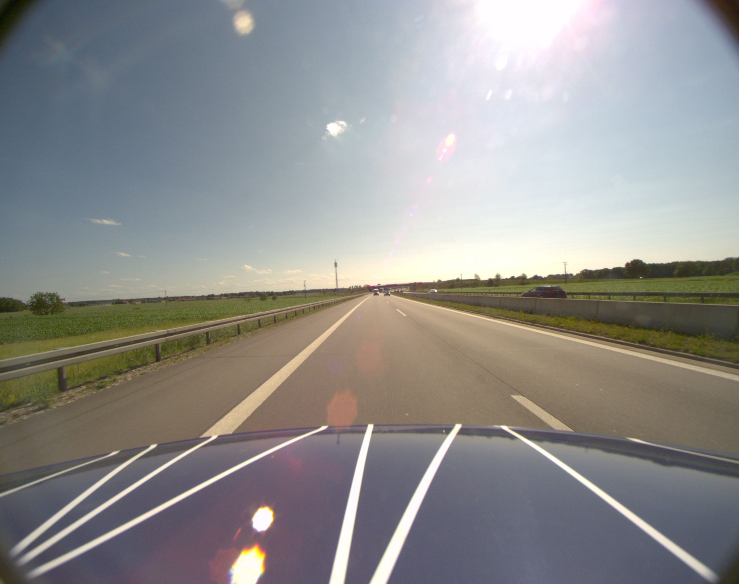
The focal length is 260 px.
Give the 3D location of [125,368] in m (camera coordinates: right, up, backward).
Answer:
(-13.01, -3.88, -13.72)

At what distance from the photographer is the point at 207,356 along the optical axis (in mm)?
7432

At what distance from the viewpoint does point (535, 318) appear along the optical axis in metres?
11.5

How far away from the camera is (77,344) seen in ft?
85.2

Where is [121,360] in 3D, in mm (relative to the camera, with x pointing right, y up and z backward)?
(-5096, -1335, -5293)

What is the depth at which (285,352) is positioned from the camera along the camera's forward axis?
24.5 ft

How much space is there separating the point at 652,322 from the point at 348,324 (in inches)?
430

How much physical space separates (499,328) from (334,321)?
8.51 meters

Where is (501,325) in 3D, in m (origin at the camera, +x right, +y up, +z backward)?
(5.65, -1.34, -11.25)

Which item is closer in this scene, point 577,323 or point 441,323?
point 577,323

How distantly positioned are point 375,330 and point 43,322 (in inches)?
3202

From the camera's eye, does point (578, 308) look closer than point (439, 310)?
Yes

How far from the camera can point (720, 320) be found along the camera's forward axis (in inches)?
234

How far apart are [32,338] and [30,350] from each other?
11084 mm

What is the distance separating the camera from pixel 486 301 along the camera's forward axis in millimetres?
18284

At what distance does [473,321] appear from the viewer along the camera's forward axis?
41.8ft

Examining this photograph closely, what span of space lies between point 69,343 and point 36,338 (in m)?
11.9

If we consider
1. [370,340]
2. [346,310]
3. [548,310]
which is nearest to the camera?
[370,340]

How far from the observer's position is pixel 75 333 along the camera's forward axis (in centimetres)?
3455

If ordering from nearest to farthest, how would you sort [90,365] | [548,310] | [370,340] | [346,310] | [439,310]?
[90,365] < [370,340] < [548,310] < [439,310] < [346,310]

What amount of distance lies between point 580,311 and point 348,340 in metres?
8.89

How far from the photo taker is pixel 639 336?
713 centimetres

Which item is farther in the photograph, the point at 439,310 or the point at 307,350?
the point at 439,310
